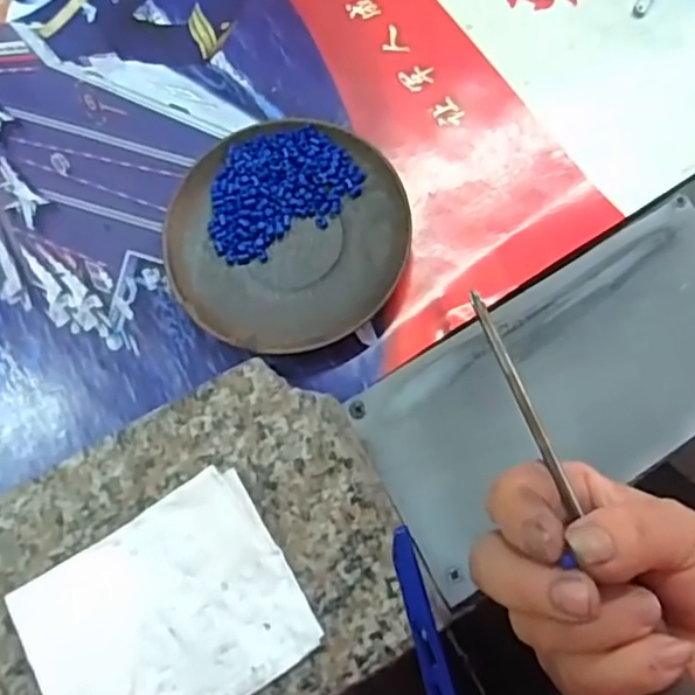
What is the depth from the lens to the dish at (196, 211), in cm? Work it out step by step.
Edge pixels: (161, 239), (411, 239)
Physical size parallel to the image plane ~ 12.1 cm
Apparent size = 411 - 161 = 250 px
Focal length ~ 720 px
Distance from the camera = focal length * physical size / apparent size = 720 * 12.1 / 250 = 34.8 cm
